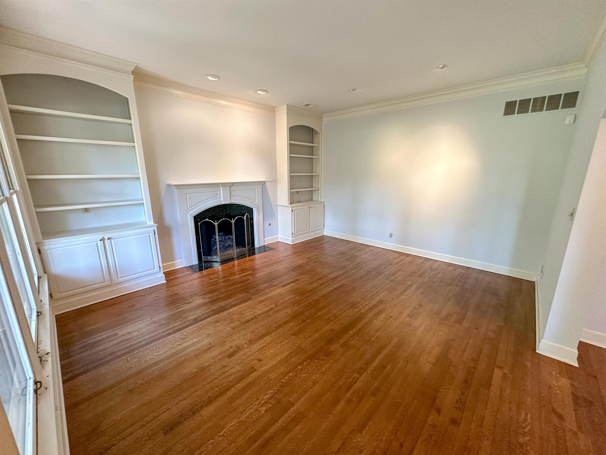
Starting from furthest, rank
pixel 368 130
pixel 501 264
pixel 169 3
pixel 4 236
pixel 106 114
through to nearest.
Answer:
pixel 368 130
pixel 501 264
pixel 106 114
pixel 169 3
pixel 4 236

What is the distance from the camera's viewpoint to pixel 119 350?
7.12 ft

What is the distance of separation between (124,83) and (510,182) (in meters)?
5.22

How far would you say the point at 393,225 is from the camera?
189 inches

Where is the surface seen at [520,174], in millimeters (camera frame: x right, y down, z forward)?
(3027, -737, 3367)

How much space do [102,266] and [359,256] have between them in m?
3.80

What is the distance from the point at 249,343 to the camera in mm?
2250

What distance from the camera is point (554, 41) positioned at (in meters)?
2.32

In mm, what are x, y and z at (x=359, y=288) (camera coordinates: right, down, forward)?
(765, 830, 3279)

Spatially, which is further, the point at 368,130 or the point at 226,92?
the point at 368,130

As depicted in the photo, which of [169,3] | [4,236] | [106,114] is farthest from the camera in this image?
[106,114]

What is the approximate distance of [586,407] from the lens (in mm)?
1651

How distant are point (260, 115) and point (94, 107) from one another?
2535 millimetres

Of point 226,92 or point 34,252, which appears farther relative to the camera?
point 226,92

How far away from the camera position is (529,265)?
3488 mm

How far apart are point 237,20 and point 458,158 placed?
3.59 meters

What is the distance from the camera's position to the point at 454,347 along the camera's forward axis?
7.25 ft

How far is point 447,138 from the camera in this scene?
12.8 feet

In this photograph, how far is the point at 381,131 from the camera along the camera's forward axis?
15.2 ft

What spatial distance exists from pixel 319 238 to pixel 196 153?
10.3 ft

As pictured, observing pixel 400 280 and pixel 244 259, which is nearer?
pixel 400 280

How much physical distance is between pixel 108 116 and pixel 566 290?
505cm

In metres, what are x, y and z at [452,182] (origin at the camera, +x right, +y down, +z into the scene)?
(2.45, -0.73, 3.97)
